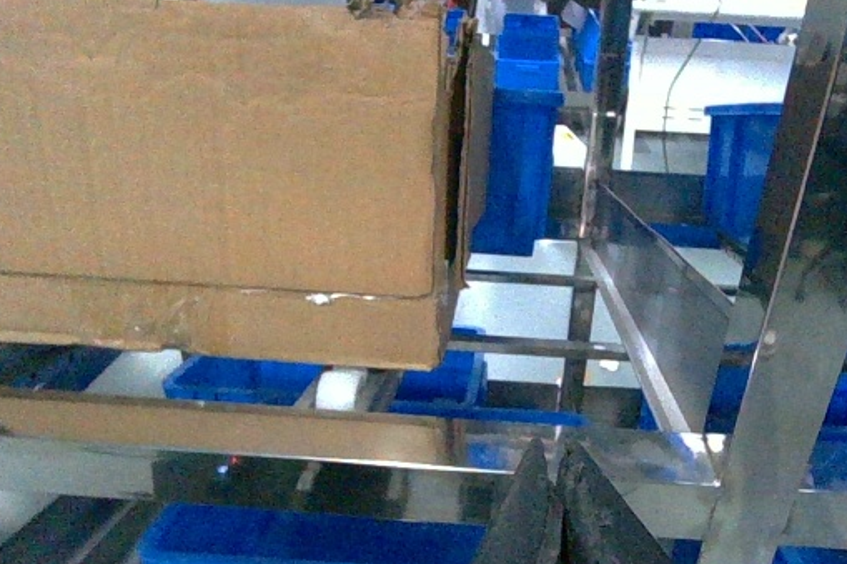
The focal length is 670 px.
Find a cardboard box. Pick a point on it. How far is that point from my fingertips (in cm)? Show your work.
Where the fingertips would meet: pixel (552, 457), depth ≈ 10.1 cm
Cardboard box: pixel (235, 180), depth ≈ 33.9 cm
Forward = object depth − fingertip depth = 33.9 − 10.1 = 23.8 cm
Right of the fingertips ≈ -14.0 cm
Down from the fingertips ≈ -8.7 cm
Total distance = √(forward² + right² + down²) = √(23.8² + (-14.0)² + (-8.7)²) = 29.0 cm
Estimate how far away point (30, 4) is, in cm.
31.9
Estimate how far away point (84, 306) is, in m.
0.368
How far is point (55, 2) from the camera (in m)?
0.318
